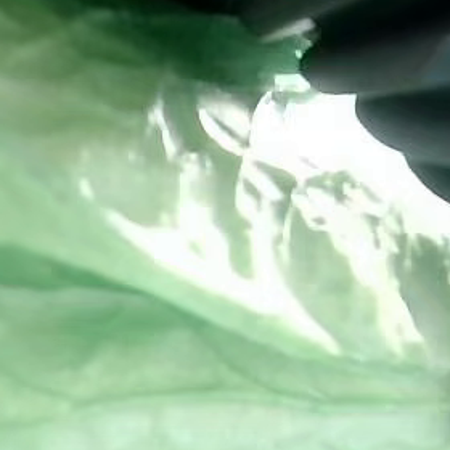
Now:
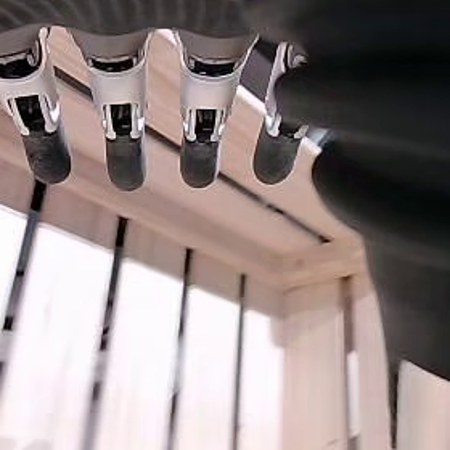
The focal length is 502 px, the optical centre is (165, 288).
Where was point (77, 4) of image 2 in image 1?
moved
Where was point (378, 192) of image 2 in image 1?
on the gripper
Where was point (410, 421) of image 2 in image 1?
on the gripper
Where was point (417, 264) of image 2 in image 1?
on the gripper
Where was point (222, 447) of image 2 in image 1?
out of view
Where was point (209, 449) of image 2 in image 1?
out of view
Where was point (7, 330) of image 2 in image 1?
out of view
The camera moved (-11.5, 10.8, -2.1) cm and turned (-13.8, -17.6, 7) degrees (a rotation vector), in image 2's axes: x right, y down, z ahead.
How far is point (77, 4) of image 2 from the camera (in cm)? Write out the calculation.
In image 1: it moved, so can't triangulate
Depth ≈ 7.9 cm
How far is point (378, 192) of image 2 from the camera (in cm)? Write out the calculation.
In image 1: it moves with the camera, so can't triangulate
Depth ≈ 6.5 cm
